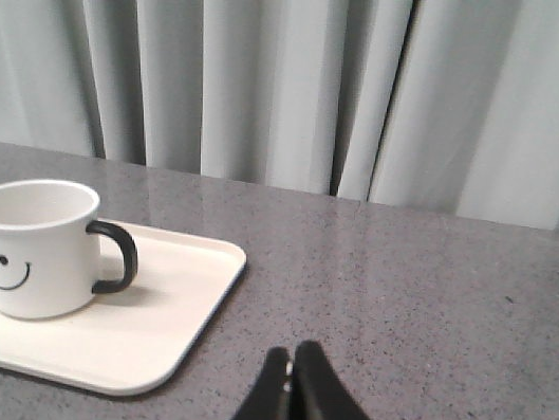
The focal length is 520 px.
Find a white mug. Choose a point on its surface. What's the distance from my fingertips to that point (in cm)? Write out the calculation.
Where the fingertips would meet: at (302, 384), depth ~ 11.7 cm
White mug: at (52, 212), depth ~ 44.8 cm
Ahead = object depth - fingertip depth = 44.8 - 11.7 = 33.1 cm
Right of the fingertips ~ -20.6 cm
Down from the fingertips ~ -5.7 cm
Straight-line distance = sqrt(ahead**2 + right**2 + down**2) = sqrt(33.1**2 + (-20.6)**2 + (-5.7)**2) = 39.4 cm
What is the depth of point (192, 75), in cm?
71.5
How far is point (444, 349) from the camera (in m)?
0.428
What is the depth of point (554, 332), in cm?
46.1
